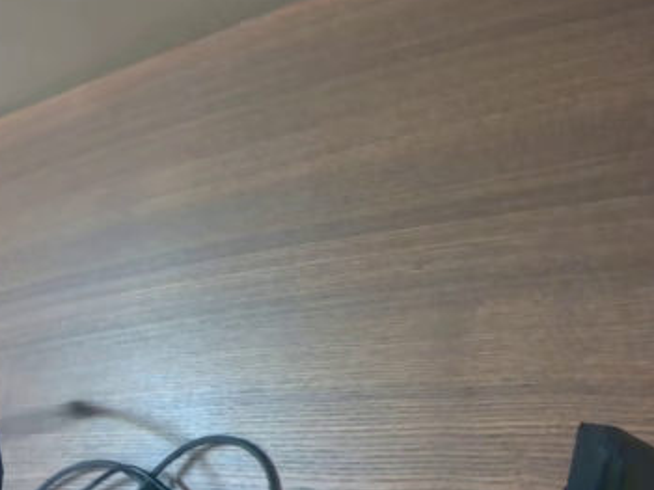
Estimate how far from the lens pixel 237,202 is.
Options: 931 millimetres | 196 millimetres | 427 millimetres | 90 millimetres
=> 427 millimetres
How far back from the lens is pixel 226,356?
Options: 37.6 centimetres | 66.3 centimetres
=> 37.6 centimetres
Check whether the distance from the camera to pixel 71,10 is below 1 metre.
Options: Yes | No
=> Yes
